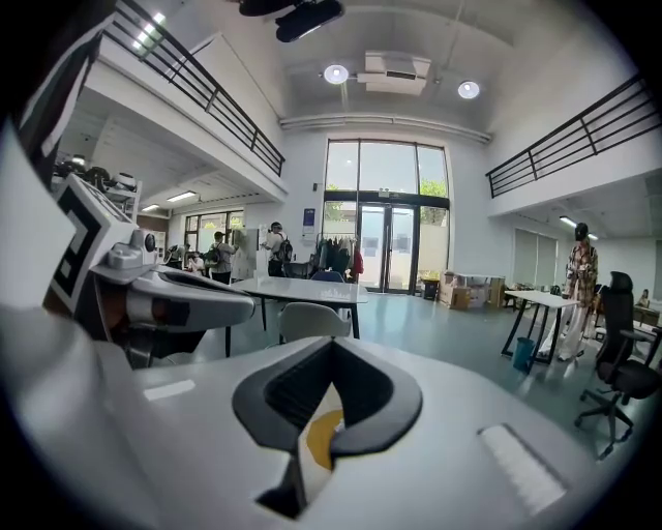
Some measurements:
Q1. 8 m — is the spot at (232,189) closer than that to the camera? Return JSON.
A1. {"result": true}

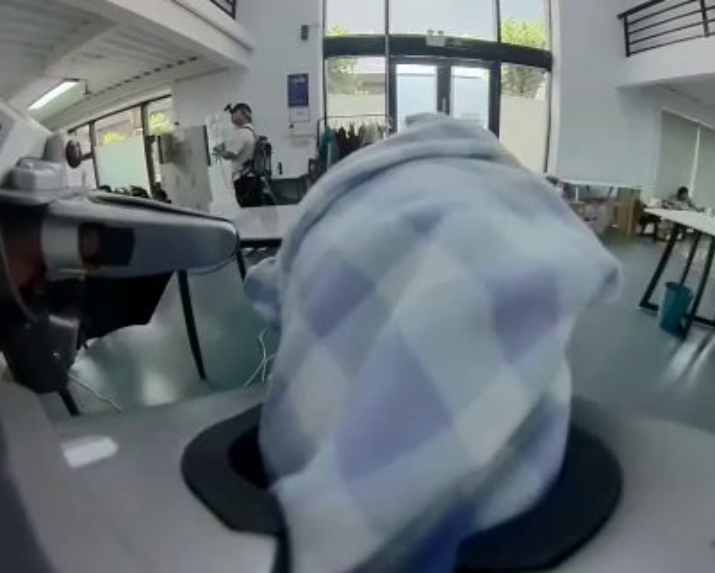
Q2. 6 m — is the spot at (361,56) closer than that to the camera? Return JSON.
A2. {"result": true}

